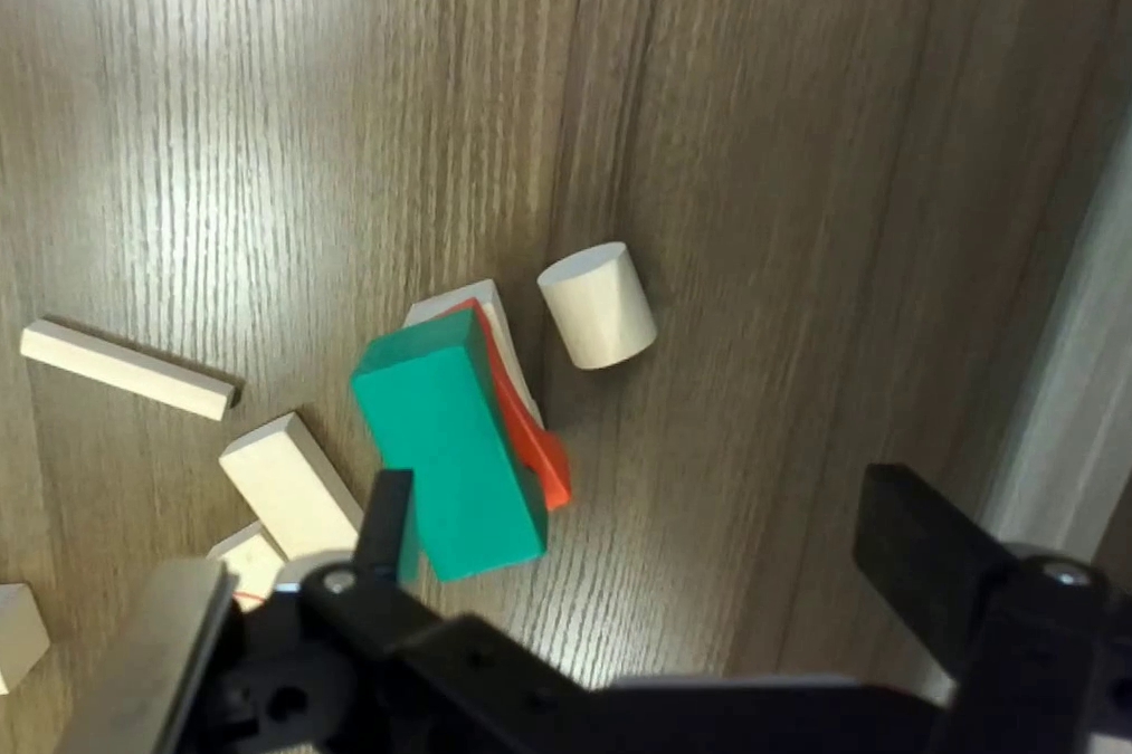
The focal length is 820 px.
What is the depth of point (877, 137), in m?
0.255
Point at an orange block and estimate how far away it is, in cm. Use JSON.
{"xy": [538, 448], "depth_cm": 22.3}
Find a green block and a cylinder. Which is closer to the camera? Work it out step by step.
Green block: at (424, 389), depth ~ 19.2 cm
Cylinder: at (592, 292), depth ~ 24.5 cm
Depths: 19.2 < 24.5
Answer: green block
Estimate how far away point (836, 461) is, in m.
0.300
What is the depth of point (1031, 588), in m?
0.113
